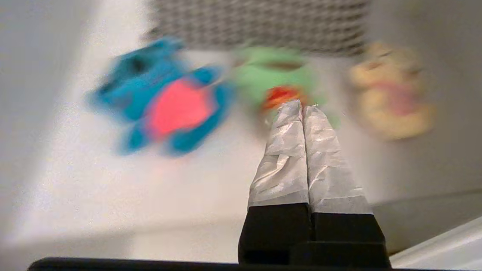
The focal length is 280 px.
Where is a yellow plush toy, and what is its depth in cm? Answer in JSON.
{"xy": [393, 109], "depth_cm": 42.1}
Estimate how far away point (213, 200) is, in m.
0.34
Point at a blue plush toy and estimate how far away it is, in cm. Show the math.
Location: (162, 94)
Endpoints: (137, 50), (195, 147)
Size in the image = sqrt((195 - 137)^2 + (147 - 50)^2) = 113 px
Physical size: about 15.8 cm
Distance from the camera = focal length * physical size / size in the image = 280 * 15.8 / 113 = 39.2 cm
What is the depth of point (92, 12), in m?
0.50
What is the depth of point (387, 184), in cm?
39.9
